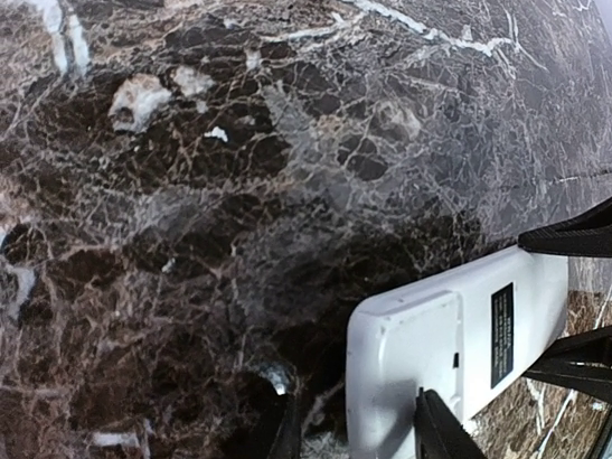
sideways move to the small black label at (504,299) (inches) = right: 2.1
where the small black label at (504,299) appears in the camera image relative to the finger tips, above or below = above
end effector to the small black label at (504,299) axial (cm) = 4.0
